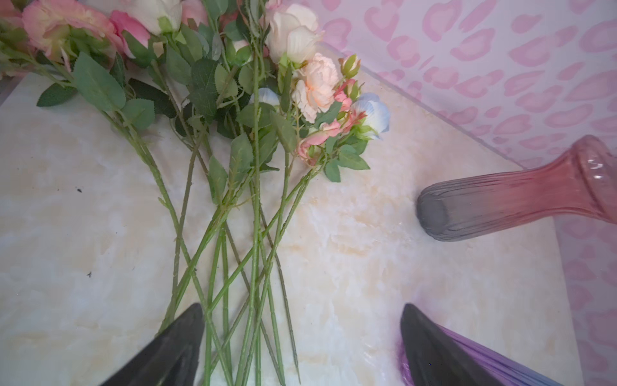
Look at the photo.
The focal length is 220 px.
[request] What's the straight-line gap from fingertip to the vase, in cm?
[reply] 35.8
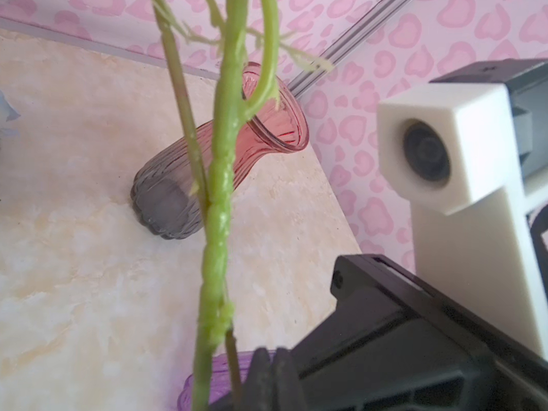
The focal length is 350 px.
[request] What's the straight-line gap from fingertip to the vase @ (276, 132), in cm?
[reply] 26.1
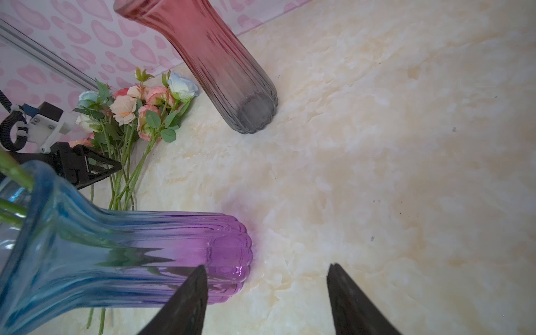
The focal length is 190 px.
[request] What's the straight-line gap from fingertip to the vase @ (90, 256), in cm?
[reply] 10.8
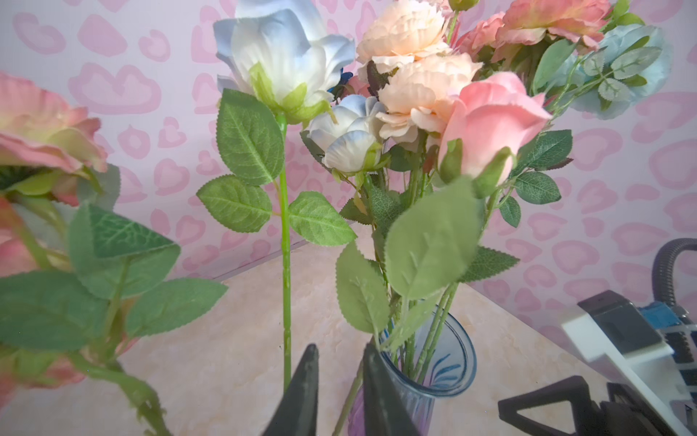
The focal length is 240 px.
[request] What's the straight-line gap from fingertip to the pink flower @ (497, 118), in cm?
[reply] 12.7
